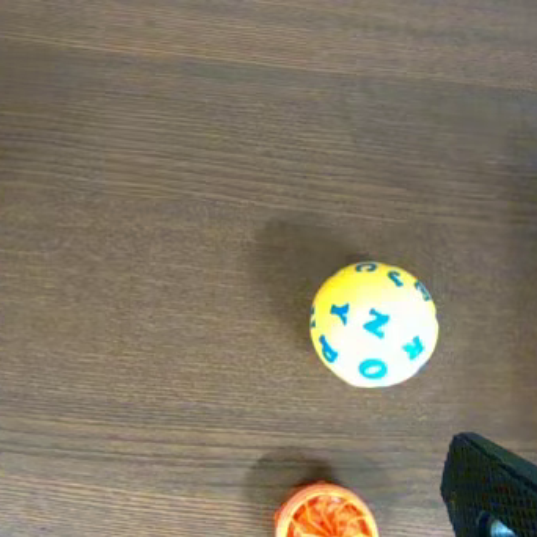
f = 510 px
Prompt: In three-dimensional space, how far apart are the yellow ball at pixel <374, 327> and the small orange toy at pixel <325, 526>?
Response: approximately 0.105 m

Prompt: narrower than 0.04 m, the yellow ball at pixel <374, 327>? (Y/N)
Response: N

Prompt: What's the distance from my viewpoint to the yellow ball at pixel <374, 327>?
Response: approximately 0.245 m

